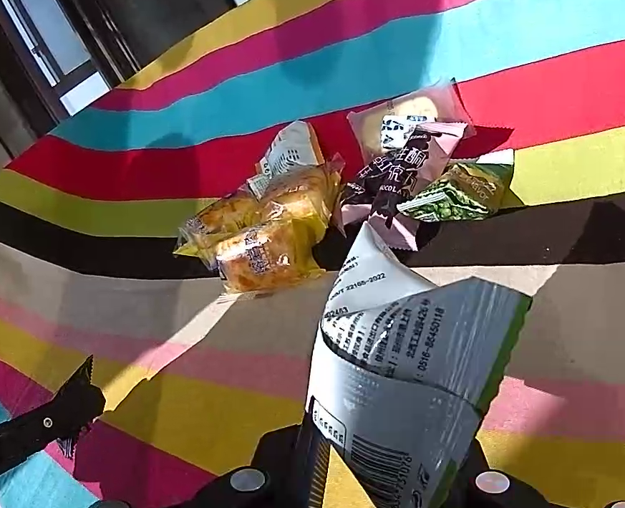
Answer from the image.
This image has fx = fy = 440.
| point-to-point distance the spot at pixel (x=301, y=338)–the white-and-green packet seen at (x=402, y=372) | 148 millimetres |
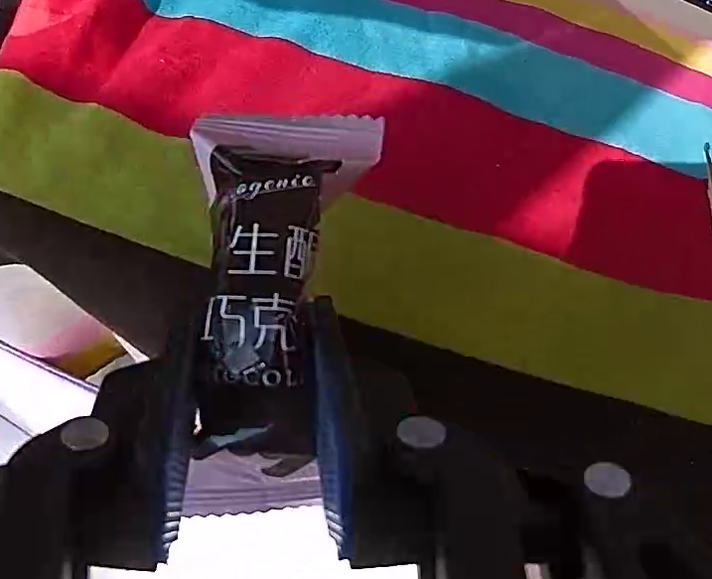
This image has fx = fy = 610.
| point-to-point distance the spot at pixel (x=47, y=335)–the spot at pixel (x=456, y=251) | 177 millimetres |
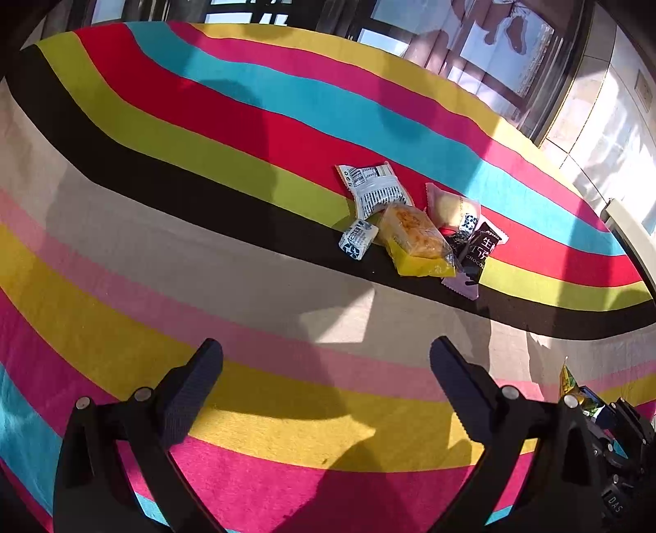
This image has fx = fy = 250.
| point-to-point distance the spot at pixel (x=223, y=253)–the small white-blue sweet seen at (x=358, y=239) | 98 millimetres |
